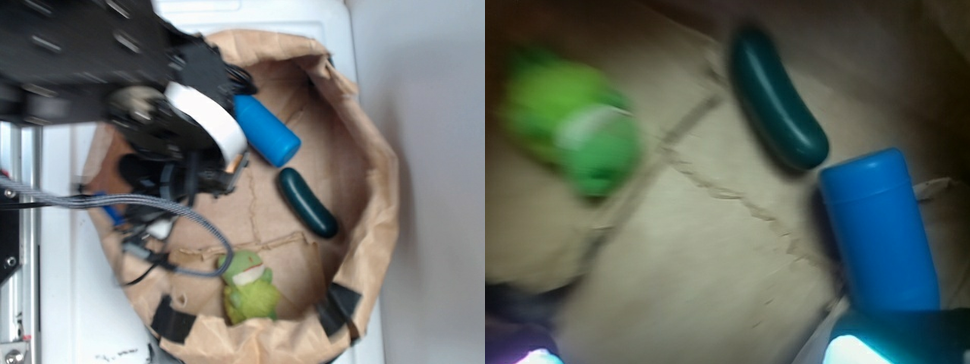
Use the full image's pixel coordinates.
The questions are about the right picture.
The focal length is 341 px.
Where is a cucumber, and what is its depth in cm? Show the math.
Pixel: (777, 98)
Opposite edges: (734, 35), (810, 169)
Size in pixels = √((810 − 734)² + (169 − 35)²) = 154 px
Actual size ≈ 7.2 cm
Depth = focal length × actual size ÷ size in pixels = 341 × 7.2 ÷ 154 = 15.9 cm
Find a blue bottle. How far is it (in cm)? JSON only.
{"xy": [880, 232], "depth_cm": 12.5}
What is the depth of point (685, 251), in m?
0.16
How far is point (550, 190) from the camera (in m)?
0.16
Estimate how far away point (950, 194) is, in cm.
15.5
